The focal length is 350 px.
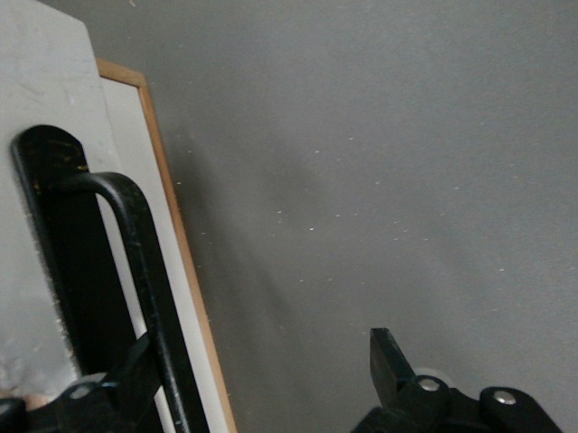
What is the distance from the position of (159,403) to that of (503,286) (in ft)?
0.77

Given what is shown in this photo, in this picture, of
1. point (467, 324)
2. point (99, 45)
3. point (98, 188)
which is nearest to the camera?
point (98, 188)

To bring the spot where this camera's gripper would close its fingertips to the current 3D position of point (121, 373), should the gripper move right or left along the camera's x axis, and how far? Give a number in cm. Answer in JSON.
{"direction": "left", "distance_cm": 4.7}

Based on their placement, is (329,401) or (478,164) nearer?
(478,164)

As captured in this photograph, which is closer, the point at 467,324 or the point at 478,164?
the point at 478,164

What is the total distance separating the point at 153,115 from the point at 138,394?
9.15 inches

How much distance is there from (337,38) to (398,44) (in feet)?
0.14

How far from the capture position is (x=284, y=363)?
0.31m

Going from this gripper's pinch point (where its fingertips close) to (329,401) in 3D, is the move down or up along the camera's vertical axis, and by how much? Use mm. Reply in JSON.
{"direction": "down", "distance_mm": 95}

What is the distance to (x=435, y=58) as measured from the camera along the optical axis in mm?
233

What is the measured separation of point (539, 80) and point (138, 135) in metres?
0.28

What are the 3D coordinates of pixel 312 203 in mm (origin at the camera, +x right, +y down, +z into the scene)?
(16, -13, 272)

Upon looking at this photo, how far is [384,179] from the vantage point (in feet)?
0.84

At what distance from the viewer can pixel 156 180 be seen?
0.28 m

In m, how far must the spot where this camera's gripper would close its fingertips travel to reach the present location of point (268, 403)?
0.19

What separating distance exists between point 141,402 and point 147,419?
38 mm

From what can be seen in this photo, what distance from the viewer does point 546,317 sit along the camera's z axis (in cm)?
24.5

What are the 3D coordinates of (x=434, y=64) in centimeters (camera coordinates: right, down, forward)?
(9.6, -10.5, 23.3)

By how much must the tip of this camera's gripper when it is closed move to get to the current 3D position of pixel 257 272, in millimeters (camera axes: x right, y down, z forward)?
(-18, -18, 132)

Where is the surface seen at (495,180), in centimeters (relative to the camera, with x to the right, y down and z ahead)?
(13.9, -2.7, 23.7)

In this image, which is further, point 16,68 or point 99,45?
point 99,45

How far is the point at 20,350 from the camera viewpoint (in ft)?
0.41

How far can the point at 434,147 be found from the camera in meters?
0.24

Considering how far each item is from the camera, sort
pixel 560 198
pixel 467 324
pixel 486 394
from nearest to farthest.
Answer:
pixel 486 394 < pixel 560 198 < pixel 467 324

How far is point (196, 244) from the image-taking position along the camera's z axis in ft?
1.00

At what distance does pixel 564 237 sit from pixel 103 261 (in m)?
0.28

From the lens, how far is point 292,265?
0.29 metres
